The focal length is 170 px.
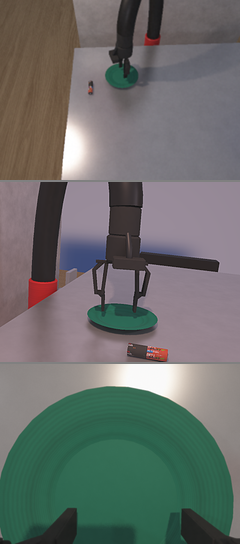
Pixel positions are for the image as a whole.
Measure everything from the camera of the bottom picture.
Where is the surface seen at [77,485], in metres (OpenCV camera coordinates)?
(-0.032, 0.024, 0.127)

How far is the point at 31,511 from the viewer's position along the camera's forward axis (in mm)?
121

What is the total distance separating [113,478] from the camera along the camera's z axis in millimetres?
127

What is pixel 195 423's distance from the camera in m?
0.12

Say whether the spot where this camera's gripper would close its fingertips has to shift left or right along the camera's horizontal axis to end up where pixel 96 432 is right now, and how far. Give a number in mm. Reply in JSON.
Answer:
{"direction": "left", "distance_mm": 23}

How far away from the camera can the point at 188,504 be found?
0.12 m

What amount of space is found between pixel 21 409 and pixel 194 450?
0.439 feet

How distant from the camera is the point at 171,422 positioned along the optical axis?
11.8 centimetres

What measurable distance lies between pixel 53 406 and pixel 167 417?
0.08m

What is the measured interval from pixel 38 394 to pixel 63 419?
34 millimetres

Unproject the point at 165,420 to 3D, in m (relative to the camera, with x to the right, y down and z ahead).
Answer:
(0.032, -0.023, 0.118)

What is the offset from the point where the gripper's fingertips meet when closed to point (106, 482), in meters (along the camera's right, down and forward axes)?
(-0.017, -0.023, 0.017)

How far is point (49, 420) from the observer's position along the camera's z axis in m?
0.12

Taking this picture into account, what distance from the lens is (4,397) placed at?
0.13m

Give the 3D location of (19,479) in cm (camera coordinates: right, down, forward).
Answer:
(-7.1, 1.8, 11.9)

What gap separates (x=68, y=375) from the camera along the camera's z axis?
0.13 m

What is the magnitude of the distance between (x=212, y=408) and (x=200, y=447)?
1.45 inches

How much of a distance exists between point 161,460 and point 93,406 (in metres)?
0.06

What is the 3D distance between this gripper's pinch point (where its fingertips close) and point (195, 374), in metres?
0.12

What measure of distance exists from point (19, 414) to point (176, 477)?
0.13 meters

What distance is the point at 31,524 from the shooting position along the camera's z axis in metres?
0.12
